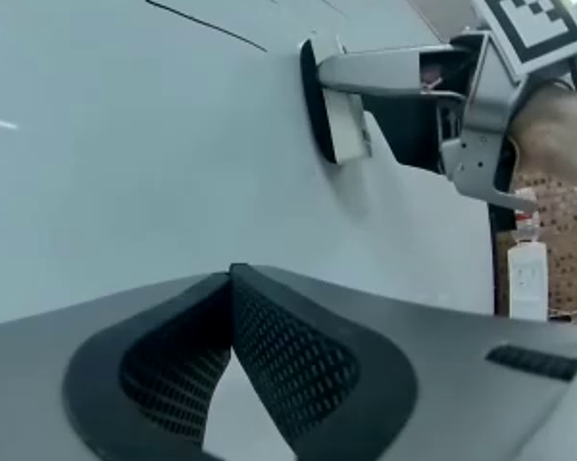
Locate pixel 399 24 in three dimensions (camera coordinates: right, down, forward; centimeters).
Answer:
(24.7, -39.5, 48.6)

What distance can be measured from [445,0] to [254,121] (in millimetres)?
2691

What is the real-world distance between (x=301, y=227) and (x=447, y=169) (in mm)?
113

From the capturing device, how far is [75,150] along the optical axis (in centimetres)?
10.9

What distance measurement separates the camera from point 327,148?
23.4 centimetres

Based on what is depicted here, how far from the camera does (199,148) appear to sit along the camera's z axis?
15.9 centimetres

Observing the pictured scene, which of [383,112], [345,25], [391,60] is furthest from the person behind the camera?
[345,25]

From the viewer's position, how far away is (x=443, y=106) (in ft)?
0.718

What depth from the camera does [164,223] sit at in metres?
0.145

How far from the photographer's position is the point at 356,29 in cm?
33.1

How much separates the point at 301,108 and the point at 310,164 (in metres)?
0.048

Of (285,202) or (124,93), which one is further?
(285,202)

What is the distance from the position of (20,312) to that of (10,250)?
0.027m

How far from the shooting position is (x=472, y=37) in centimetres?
14.9

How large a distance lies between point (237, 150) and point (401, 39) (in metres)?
0.493

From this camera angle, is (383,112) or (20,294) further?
(383,112)

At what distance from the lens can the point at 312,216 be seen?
23.3 cm

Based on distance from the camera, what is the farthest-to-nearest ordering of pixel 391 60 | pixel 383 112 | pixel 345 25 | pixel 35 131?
1. pixel 345 25
2. pixel 383 112
3. pixel 391 60
4. pixel 35 131

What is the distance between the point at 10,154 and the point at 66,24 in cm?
7.7

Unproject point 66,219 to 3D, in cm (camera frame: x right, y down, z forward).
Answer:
(-9.7, 0.1, 10.9)

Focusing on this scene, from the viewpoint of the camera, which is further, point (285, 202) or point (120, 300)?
point (285, 202)

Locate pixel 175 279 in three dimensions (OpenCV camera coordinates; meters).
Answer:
(-0.058, 0.028, 0.151)

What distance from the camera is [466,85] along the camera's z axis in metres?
0.171
